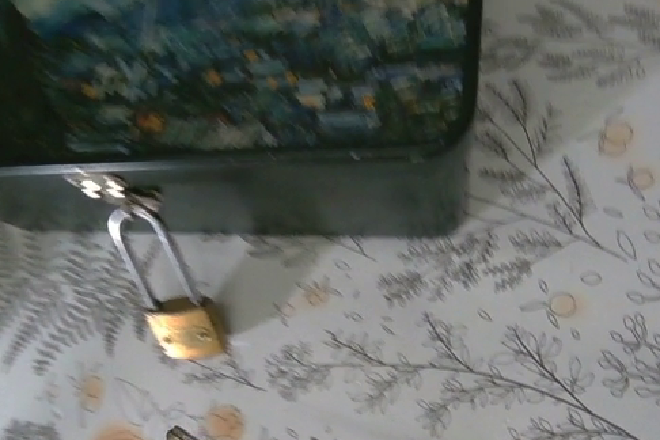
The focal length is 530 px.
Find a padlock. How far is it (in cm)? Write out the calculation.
Location: (185, 323)
Edge pixels: (121, 207), (205, 358)
Size in pixels = √((205 - 121)² + (358 - 207)²) = 173 px
Real size ≈ 7.3 cm
Distance from the camera = focal length · real size / size in pixels = 530 · 7.3 / 173 = 22.4 cm
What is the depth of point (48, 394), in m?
0.27
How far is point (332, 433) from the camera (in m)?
0.22
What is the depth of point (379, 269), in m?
0.22
